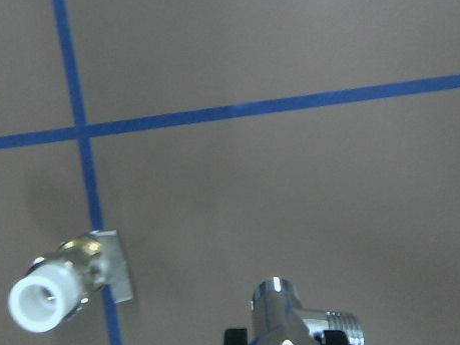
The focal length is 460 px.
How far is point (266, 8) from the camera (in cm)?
34.2
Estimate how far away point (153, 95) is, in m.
0.351
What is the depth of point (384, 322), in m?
0.342
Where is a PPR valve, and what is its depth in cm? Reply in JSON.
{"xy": [60, 281], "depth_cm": 29.4}
